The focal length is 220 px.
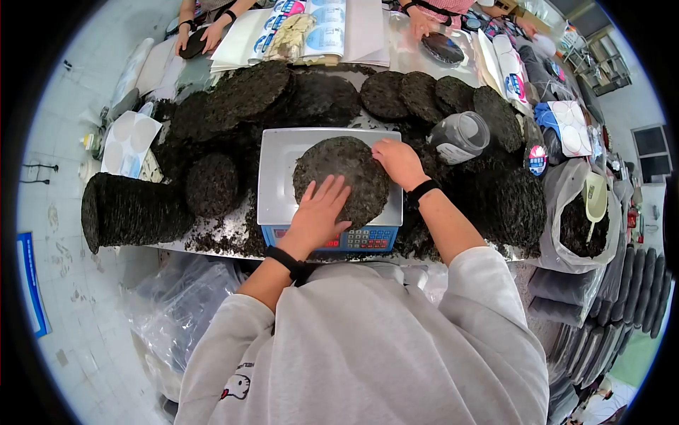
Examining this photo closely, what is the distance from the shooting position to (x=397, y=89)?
2.042 ft

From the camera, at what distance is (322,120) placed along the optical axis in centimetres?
62.4

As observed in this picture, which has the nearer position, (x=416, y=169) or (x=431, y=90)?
(x=416, y=169)

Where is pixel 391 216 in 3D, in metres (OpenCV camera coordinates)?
(0.100, -0.020, 0.504)

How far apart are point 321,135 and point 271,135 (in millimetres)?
120

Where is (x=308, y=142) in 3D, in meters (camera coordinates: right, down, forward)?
(-0.093, -0.189, 0.467)

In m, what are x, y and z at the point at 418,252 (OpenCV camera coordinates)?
(0.231, 0.090, 0.696)

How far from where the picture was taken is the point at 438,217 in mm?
350

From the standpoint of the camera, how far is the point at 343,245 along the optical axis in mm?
557

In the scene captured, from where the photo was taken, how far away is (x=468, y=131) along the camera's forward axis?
1.808 feet

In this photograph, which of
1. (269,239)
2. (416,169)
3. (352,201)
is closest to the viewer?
(416,169)

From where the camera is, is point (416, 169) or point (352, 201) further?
point (352, 201)

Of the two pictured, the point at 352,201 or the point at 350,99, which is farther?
the point at 350,99

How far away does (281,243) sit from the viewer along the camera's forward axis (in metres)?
0.373

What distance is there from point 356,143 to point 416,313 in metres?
0.359

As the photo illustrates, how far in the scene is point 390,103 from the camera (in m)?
0.624

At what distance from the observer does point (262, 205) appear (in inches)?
18.20

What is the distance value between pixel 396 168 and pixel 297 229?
21.6 cm

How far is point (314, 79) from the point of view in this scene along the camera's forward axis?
1.904 feet

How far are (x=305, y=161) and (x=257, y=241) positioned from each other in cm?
32.7

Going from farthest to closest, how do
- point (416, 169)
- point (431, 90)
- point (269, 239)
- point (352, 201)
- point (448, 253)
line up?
1. point (431, 90)
2. point (269, 239)
3. point (352, 201)
4. point (416, 169)
5. point (448, 253)

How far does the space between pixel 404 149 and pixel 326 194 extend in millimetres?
182

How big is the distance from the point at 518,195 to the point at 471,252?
11.55 inches
